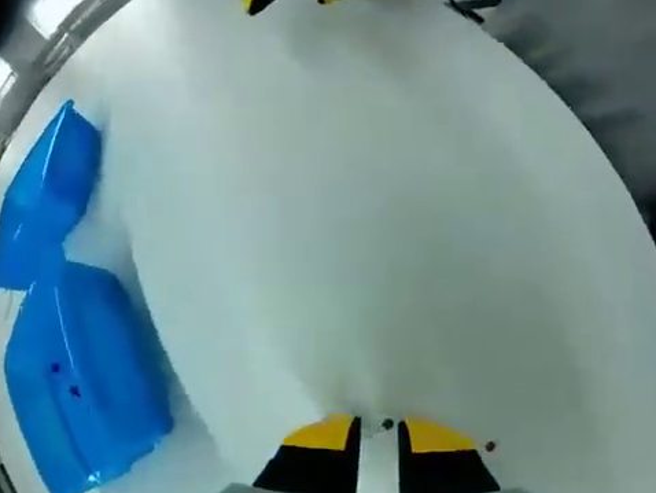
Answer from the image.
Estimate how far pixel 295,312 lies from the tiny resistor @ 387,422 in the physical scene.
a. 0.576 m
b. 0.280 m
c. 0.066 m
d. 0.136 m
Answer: c
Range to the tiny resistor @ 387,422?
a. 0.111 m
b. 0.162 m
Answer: a
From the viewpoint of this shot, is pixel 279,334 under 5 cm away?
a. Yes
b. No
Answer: b
